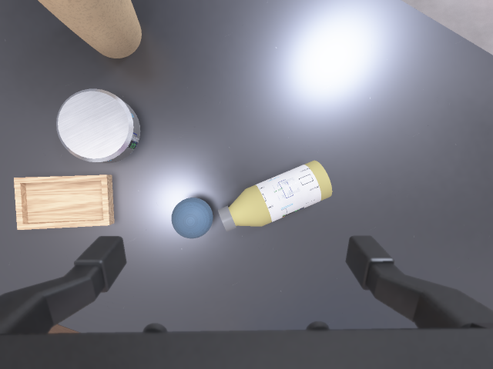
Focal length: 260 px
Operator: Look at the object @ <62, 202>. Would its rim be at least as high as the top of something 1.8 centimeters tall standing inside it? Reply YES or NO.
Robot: NO.
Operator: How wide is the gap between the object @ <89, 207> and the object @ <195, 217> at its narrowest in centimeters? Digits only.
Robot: 7.8
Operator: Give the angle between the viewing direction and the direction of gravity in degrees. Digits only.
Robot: 6
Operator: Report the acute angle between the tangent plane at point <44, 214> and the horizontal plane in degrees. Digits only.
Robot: 0
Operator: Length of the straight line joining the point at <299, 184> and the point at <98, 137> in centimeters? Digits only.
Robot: 24.0
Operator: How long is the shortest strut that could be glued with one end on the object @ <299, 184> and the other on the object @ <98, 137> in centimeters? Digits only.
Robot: 13.1
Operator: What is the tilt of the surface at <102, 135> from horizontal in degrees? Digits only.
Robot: 0
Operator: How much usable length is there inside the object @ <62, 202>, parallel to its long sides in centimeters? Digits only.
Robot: 9.2
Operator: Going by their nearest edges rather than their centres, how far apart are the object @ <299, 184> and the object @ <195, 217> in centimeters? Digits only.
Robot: 0.8
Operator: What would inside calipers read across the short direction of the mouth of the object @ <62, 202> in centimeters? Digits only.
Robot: 4.9
